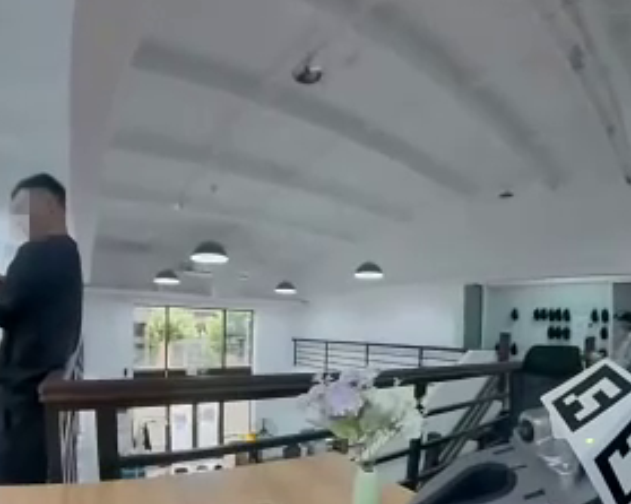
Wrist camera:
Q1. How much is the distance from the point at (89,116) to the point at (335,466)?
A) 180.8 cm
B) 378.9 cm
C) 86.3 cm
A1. A

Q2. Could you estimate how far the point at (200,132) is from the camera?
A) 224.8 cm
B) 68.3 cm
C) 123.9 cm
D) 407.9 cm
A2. D

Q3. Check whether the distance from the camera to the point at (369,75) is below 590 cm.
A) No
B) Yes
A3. B

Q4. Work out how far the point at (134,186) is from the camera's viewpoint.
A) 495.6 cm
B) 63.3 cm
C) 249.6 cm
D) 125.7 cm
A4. A

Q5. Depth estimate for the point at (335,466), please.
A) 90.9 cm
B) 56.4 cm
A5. A

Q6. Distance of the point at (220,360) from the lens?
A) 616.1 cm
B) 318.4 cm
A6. A

